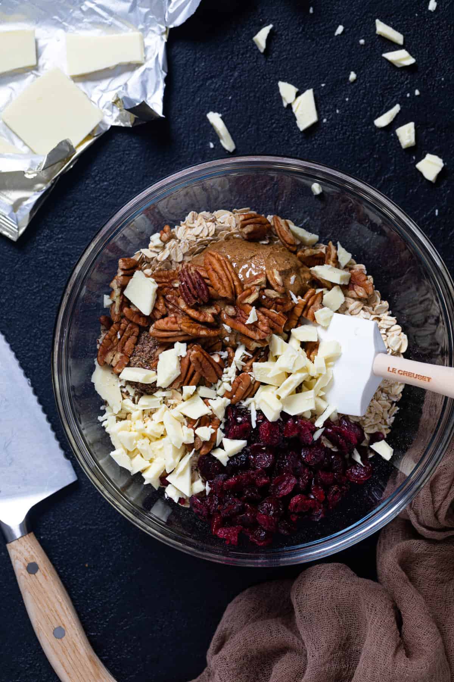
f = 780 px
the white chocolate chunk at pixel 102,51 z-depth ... 0.490 m
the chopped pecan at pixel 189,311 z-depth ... 0.439 m
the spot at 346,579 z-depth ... 0.470 m
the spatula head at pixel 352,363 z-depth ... 0.432 m
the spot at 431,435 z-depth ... 0.466 m
